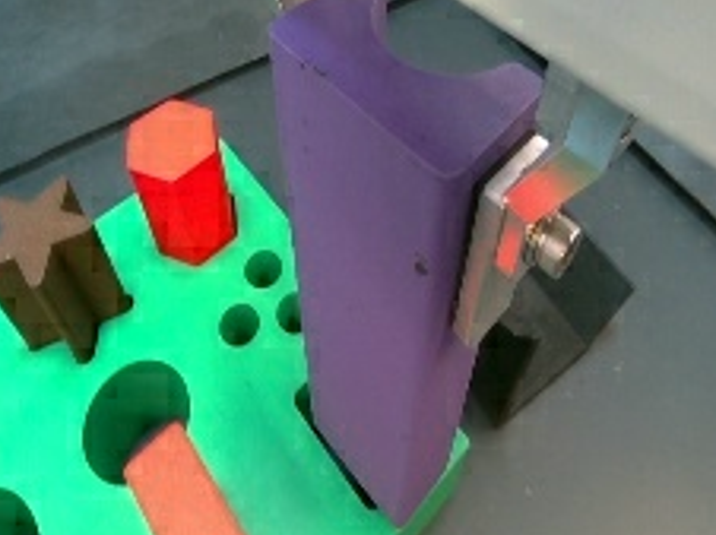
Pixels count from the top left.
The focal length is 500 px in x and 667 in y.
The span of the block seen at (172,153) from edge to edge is 46 millimetres.
